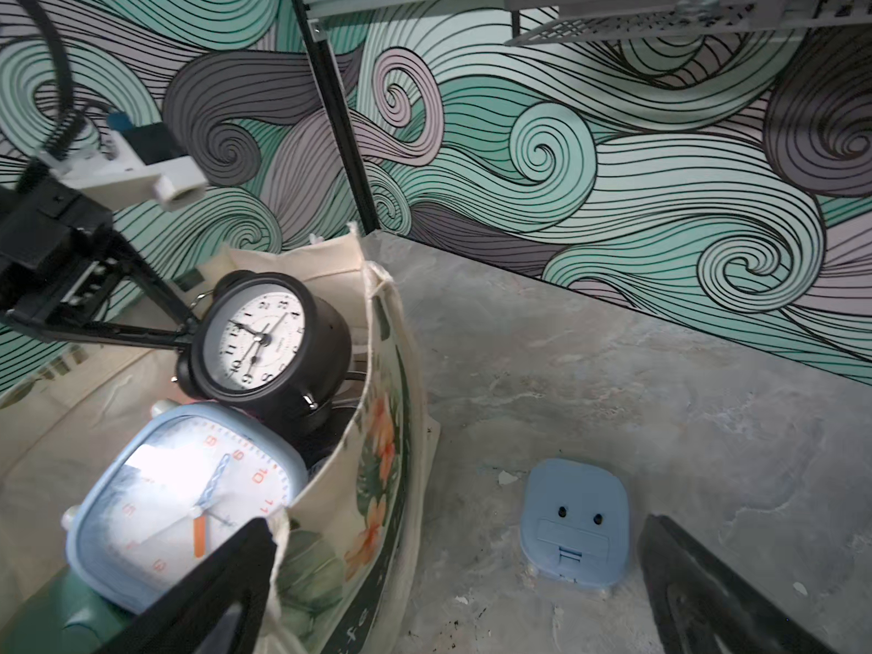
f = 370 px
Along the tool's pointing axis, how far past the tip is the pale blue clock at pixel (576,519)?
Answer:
About 15.8 cm, forward only.
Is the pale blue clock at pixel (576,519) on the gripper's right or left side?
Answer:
Pretty sure it's right.
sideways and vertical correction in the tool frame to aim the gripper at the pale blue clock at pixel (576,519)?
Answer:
It's 10.8 cm right and 19.7 cm down.
